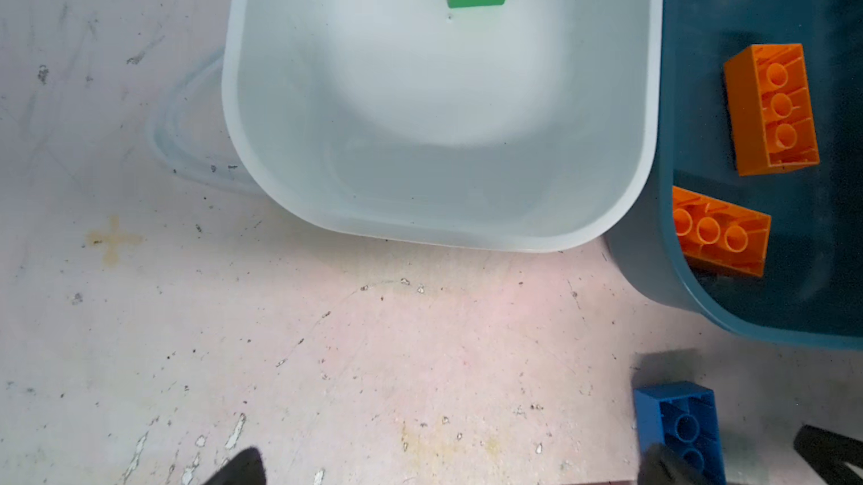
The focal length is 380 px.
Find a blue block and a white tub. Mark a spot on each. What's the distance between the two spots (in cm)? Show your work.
Blue block: at (675, 407), depth ≈ 19.7 cm
White tub: at (424, 123), depth ≈ 20.8 cm
Offset in the image plane ≈ 19.1 cm
Depth offset = 20.8 - 19.7 = 1.1 cm
Distance = √(offset in the image plane² + depth offset²) = √(19.1² + 1.1²) = 19.1 cm
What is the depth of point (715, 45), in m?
0.232
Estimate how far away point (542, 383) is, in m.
0.208
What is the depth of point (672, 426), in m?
0.190
